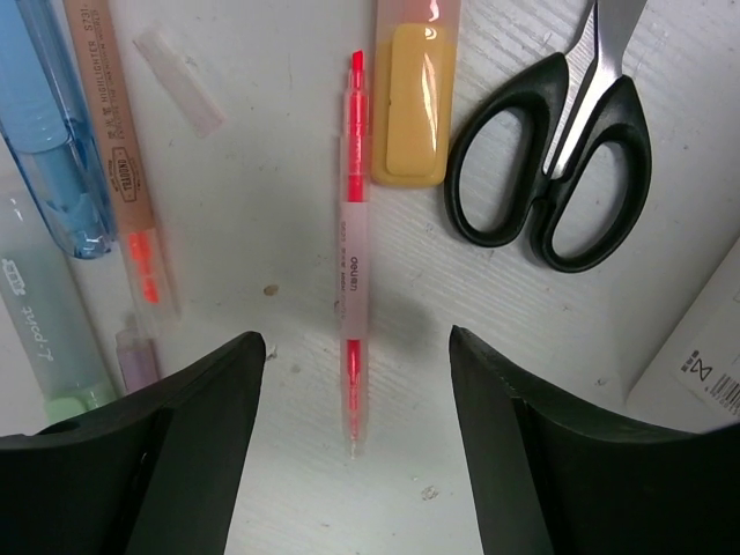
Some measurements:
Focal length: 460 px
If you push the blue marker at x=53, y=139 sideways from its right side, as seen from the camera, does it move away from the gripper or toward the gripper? Away from the gripper.
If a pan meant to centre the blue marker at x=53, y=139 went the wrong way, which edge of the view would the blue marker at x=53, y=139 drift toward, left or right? Left.
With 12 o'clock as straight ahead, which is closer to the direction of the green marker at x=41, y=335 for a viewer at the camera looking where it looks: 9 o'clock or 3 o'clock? 9 o'clock.
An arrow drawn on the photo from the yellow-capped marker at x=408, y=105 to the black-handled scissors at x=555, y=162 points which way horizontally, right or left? Right.
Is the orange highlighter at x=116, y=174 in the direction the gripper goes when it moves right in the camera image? No.
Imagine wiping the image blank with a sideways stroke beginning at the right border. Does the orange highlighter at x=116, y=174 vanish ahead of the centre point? No.
